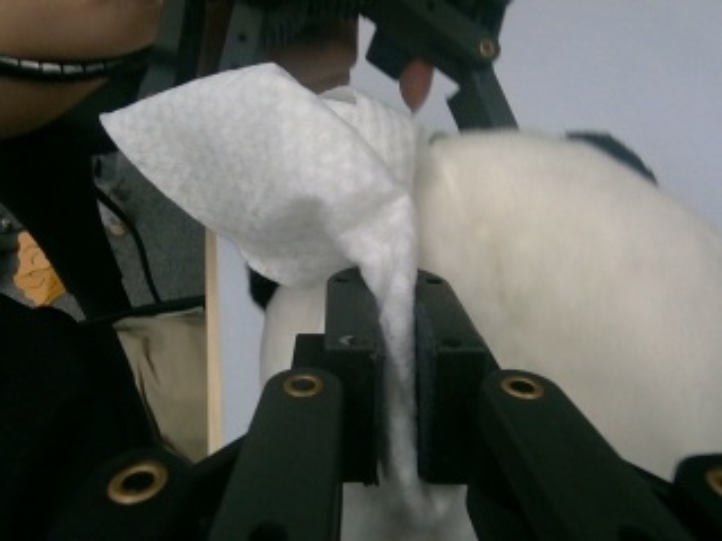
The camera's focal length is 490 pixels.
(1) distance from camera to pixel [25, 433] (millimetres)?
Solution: 285 millimetres
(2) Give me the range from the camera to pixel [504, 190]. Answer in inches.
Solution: 5.0 inches
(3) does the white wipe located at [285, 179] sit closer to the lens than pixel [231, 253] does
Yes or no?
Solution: yes
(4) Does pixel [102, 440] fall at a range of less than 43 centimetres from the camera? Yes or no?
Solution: yes
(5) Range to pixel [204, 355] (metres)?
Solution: 0.377 metres
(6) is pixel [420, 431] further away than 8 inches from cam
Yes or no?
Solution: no
